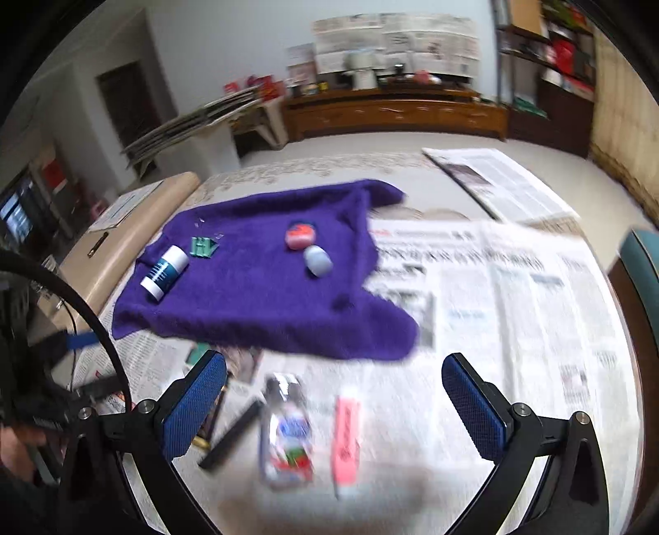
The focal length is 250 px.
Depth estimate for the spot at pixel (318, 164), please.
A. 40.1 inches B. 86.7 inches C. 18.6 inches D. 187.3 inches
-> C
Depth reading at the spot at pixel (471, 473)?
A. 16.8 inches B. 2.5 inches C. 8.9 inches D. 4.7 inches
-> D
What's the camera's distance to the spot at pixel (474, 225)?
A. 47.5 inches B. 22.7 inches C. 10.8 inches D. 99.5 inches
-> C
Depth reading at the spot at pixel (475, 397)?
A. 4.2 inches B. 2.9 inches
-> B
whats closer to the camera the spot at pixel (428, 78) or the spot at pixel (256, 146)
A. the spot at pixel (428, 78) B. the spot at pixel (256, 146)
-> A
